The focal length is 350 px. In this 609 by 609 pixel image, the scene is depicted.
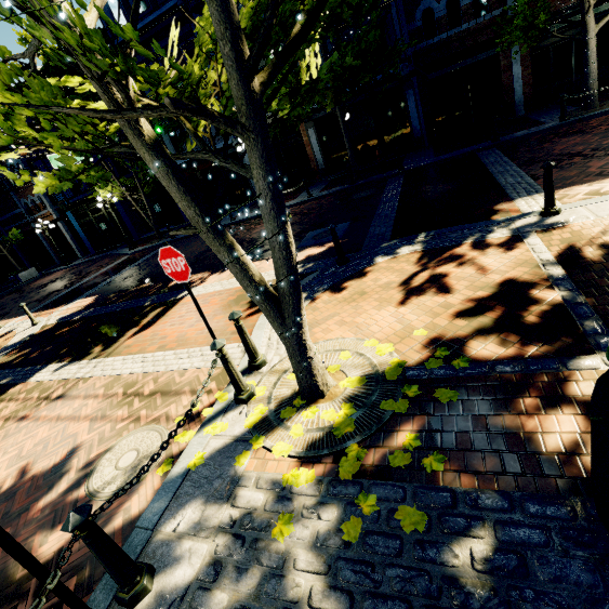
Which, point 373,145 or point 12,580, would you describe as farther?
point 373,145

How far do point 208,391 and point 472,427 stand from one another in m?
3.43

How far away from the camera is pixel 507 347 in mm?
3670

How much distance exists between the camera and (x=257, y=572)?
8.28 feet

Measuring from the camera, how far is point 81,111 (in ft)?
6.71

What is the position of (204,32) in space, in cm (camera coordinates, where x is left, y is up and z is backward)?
(104, 281, -345)

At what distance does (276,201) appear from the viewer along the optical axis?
2.94m

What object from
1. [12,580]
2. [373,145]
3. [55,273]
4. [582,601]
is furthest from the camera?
[55,273]

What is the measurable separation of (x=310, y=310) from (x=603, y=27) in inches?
688

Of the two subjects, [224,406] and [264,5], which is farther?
[224,406]

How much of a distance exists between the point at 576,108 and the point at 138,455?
17.2 metres

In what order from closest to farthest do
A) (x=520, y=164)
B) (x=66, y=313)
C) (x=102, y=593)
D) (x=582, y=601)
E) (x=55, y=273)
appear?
(x=582, y=601)
(x=102, y=593)
(x=520, y=164)
(x=66, y=313)
(x=55, y=273)

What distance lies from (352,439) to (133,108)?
3.14 meters

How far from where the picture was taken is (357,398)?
3.68 metres

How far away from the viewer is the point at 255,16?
10.0 ft

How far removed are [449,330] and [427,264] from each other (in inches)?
82.3

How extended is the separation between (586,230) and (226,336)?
589 cm

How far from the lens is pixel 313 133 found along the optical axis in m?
18.0

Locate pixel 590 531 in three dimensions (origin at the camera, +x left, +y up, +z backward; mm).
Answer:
(-1676, -1334, -2151)

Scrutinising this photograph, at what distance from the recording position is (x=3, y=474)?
4.84 metres

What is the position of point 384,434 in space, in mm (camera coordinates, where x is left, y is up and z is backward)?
(-723, -1181, -3234)

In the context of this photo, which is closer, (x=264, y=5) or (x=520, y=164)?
(x=264, y=5)

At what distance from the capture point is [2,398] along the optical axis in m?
7.29
